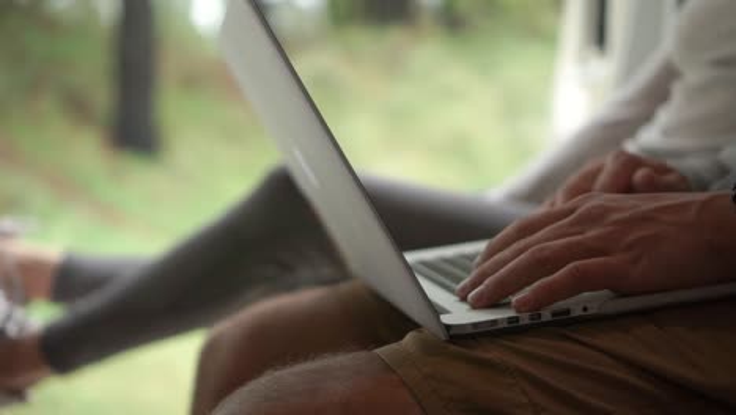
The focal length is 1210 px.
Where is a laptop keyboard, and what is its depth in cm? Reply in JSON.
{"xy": [448, 271], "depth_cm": 114.3}
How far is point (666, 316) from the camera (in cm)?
98.8
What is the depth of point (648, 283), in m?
0.99
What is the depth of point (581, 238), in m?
1.01
